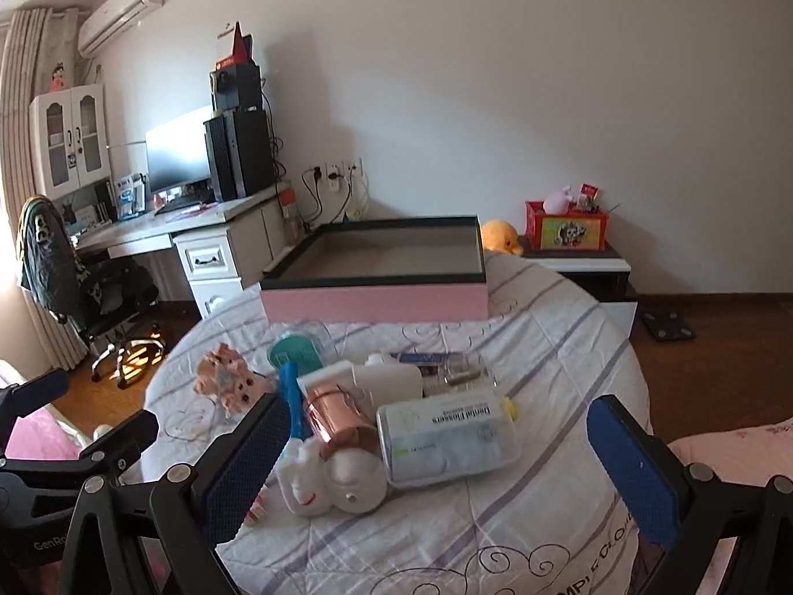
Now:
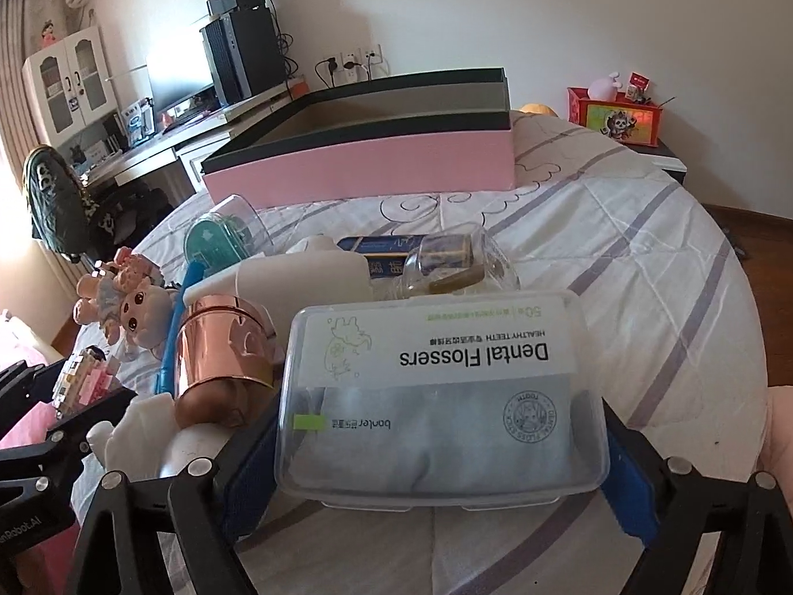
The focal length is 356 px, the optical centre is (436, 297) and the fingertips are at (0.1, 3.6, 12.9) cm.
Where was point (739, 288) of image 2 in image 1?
[627, 370]
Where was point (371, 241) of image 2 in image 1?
[408, 355]
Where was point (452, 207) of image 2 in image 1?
[450, 333]
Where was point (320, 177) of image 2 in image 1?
[357, 307]
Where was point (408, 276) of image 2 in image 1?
[440, 377]
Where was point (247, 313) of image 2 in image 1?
[347, 392]
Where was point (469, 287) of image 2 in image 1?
[469, 382]
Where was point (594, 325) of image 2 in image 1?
[534, 397]
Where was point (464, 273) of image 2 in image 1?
[467, 374]
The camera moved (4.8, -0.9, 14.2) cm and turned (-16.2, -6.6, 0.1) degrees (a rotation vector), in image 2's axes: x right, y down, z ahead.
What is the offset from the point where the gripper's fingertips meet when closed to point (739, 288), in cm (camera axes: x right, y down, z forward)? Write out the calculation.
Match in image 1: (627, 370)
Lens distortion: too large to triangulate
Depth ≈ 14.7 cm
Right of the camera ≈ 17.2 cm
Down from the camera ≈ -0.5 cm
From the fingertips = (right, down, depth) - fingertips = (17.2, -0.5, 14.7) - (0.1, 3.6, 12.9) = (17.1, -4.1, 1.8) cm
Between the fingers? no
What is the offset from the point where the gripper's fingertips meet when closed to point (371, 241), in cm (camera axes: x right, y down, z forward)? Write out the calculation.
Match in image 1: (408, 355)
Lens distortion: small
Without the rotation = (408, 355) rotated by (16.2, 6.6, -0.1) degrees = (449, 254)
Parallax in x = 449 - 371 = 78 px
Pixels from centre = 449 - 436 = 13 px
Depth = (focal length × move right - pixels from centre × move ahead) / parallax = (356 × 4.8 - 13 × 14.2) / 78 = (1708.8 - 184.6) / 78 = 1524.2 / 78 = 19.5 cm
Right of the camera = (x - centre x) × depth / focal length = (371 - 436) × 19.5 / 356 = -3.6 cm
Down from the camera = (y - centre y) × depth / focal length = (241 - 297) × 19.5 / 356 = -3.1 cm
From the fingertips = (right, down, depth) - fingertips = (-3.6, -3.1, 19.5) - (0.1, 3.6, 12.9) = (-3.7, -6.7, 6.6) cm
Between the fingers? no
